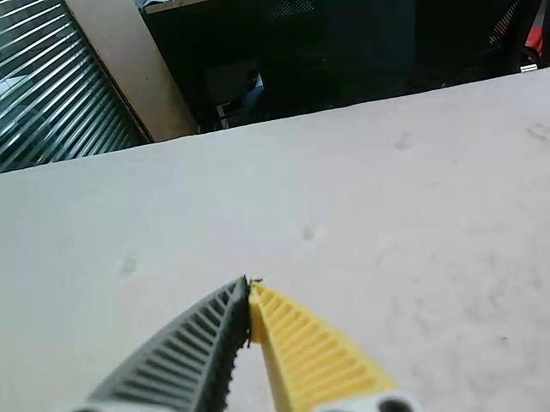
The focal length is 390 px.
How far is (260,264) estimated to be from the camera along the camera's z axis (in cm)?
28.4

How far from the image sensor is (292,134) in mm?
417

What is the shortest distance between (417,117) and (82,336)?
34.9cm

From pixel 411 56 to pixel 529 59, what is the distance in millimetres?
359

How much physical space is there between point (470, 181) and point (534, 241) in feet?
0.23

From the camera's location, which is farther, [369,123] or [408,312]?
[369,123]

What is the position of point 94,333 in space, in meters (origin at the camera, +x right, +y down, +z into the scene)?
(-0.125, 0.087, 0.269)

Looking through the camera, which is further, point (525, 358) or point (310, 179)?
point (310, 179)

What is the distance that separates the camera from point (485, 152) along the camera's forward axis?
12.77 inches

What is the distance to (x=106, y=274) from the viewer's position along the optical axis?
312 millimetres

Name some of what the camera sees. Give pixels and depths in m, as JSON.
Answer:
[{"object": "table", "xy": [387, 215], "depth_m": 0.294}, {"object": "beige panel", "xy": [130, 69], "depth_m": 1.259}]

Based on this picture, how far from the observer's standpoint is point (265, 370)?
22.1 centimetres

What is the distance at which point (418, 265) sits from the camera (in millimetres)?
253

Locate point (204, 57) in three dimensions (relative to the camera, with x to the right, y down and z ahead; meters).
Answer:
(-0.310, -0.656, 1.690)

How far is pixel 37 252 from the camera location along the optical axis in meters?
0.35

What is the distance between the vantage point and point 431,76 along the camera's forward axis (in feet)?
2.16

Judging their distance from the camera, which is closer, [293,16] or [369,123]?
[369,123]

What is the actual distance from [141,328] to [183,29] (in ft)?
5.21
